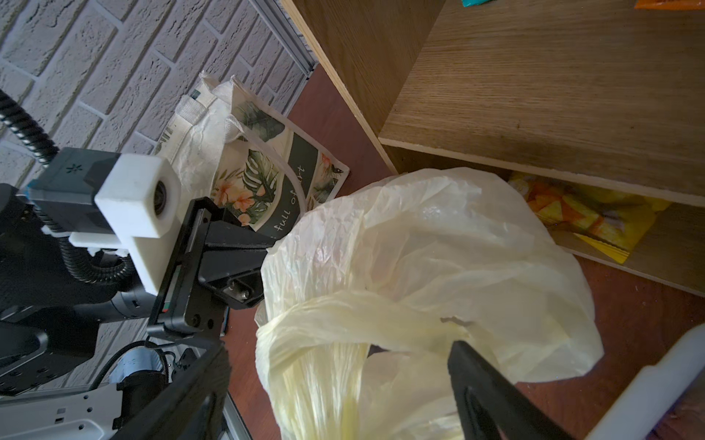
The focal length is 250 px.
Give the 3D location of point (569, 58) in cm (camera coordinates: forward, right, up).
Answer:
(19.2, 18.0, 11.4)

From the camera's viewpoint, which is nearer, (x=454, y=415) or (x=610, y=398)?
(x=454, y=415)

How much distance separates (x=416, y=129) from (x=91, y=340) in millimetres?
333

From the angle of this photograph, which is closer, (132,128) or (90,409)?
(90,409)

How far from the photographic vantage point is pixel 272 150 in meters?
0.332

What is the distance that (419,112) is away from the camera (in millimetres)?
249

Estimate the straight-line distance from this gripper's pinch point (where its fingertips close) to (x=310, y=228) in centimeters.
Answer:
7.2

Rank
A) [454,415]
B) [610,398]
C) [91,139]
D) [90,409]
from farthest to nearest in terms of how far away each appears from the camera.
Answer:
[91,139], [90,409], [610,398], [454,415]

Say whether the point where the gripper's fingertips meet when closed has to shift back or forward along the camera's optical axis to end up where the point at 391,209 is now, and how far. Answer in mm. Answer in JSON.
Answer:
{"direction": "forward", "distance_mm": 49}

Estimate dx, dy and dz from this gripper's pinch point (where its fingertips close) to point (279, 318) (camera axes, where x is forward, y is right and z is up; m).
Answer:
(0.030, -0.028, 0.002)

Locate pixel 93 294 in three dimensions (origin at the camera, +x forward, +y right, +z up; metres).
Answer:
(0.175, -0.173, -0.053)

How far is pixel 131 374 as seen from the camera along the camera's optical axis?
401 mm

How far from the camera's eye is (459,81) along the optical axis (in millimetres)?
236

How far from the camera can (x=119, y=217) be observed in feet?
0.392

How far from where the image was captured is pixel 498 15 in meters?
0.238

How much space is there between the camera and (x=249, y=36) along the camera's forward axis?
0.626 metres

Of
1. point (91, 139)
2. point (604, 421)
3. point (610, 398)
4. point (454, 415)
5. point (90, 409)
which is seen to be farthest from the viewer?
point (91, 139)

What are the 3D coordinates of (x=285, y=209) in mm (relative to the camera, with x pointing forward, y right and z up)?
(384, -80, 6)

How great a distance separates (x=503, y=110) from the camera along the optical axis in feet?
0.674

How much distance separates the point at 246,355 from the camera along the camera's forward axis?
1.562 feet

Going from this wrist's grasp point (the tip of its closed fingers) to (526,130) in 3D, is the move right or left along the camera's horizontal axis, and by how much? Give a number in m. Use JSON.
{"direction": "right", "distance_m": 0.147}

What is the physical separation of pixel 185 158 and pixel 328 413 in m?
0.454

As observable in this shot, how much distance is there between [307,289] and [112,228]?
0.102m

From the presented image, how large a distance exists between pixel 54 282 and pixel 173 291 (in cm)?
7.3

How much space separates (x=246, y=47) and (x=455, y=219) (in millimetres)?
699

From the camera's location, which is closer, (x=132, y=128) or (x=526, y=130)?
(x=526, y=130)

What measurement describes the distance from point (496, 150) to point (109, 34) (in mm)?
662
